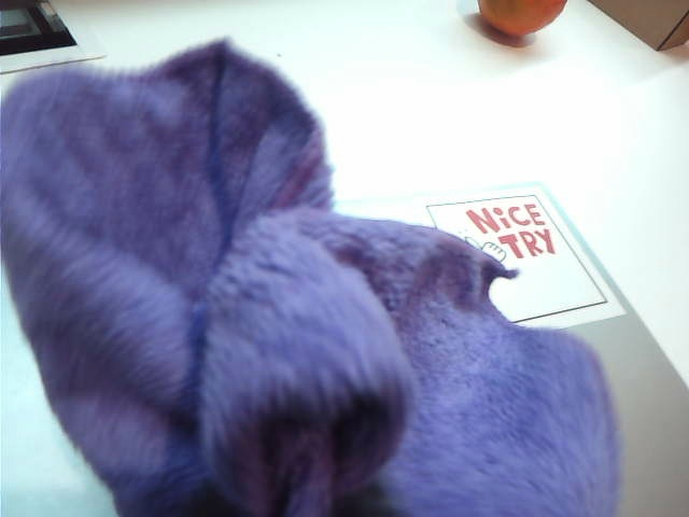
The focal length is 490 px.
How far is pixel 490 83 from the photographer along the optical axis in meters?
0.394

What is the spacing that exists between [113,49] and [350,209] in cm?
19.0

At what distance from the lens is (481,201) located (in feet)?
0.914

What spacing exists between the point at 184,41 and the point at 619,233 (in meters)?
0.316

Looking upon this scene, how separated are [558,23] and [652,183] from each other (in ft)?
0.725

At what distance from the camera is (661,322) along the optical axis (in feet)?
0.939

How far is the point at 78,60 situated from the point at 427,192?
0.731 feet

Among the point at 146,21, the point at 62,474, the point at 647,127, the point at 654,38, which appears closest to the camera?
the point at 62,474

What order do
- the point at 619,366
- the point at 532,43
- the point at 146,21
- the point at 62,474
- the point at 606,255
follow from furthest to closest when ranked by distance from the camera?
1. the point at 532,43
2. the point at 146,21
3. the point at 606,255
4. the point at 619,366
5. the point at 62,474

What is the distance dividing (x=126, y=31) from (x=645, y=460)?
1.233ft

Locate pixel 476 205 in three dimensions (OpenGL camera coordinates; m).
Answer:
(0.069, 0.031, -0.276)

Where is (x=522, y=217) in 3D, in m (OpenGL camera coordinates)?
(0.097, 0.024, -0.280)

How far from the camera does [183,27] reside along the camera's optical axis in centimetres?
33.8

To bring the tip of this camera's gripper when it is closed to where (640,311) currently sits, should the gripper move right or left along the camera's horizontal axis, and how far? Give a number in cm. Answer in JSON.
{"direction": "right", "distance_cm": 17.6}

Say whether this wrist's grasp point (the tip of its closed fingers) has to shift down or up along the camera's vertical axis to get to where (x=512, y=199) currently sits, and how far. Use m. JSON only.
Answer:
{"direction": "up", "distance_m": 0.073}

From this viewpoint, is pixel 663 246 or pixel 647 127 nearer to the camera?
pixel 663 246

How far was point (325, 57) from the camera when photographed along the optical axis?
1.177 ft

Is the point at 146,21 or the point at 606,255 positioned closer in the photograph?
the point at 606,255

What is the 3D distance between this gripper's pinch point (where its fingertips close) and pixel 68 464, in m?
0.105

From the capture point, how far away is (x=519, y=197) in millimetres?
290

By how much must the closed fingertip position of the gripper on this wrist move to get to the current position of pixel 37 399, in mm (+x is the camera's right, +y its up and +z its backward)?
(-97, -9, -69)

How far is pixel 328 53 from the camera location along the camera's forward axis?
0.363 m

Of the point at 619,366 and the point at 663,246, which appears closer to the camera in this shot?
the point at 619,366

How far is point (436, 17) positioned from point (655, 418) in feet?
1.194

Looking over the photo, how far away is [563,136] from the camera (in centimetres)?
37.6

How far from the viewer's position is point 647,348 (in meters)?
0.245

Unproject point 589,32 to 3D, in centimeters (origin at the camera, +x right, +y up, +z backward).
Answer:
(23.9, 23.0, -49.9)
